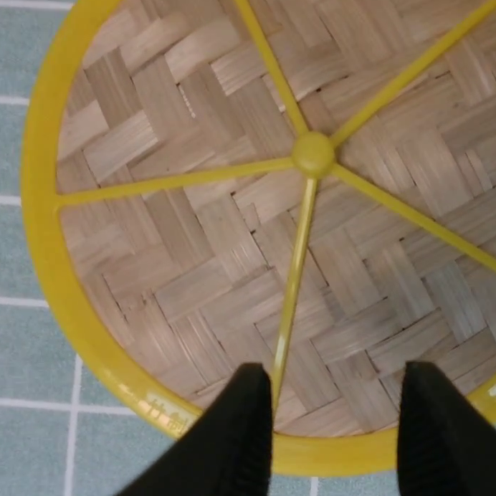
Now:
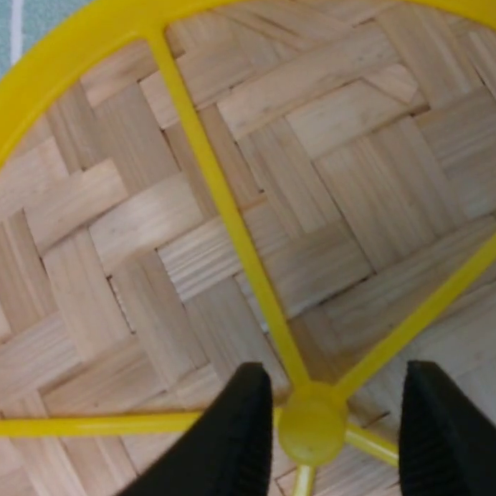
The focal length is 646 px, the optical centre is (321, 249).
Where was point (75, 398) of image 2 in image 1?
[152, 167]
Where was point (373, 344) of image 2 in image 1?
[352, 116]
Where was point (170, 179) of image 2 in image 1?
[218, 21]
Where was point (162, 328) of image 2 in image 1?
[213, 114]
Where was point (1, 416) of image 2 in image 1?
[98, 187]
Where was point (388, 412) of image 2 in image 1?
[362, 162]
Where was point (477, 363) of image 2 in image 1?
[421, 131]
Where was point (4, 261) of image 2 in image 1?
[105, 81]
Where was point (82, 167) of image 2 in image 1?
[160, 17]
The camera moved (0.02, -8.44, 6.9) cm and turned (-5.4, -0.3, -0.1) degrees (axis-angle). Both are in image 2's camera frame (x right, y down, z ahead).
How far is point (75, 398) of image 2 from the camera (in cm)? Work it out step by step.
In image 1: (152, 167)
Lens distortion: small
Corrected for the turn = (152, 167) rotated by (5.4, 0.3, 0.1) degrees = (153, 104)
Disparity in y = 104 - 398 = -294 px
Pixels from centre = 104 - 249 = -145 px
Depth = (focal length * move down - pixels from centre * move ahead) / disparity = (646 * (-8.44) - (-145) * 6.9) / (-294) = (-5452.24 - (-1000.5)) / (-294) = -4451.74 / (-294) = 15.1 cm
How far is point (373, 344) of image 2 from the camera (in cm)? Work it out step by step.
In image 1: (352, 116)
Lens distortion: small
Corrected for the turn = (352, 116) rotated by (5.4, 0.3, 0.1) degrees = (356, 51)
Disparity in y = 51 - 344 = -293 px
Pixels from centre = 51 - 249 = -198 px
Depth = (focal length * move down - pixels from centre * move ahead) / disparity = (646 * (-8.44) - (-198) * 6.9) / (-293) = (-5452.24 - (-1366.2)) / (-293) = -4086.04 / (-293) = 13.9 cm
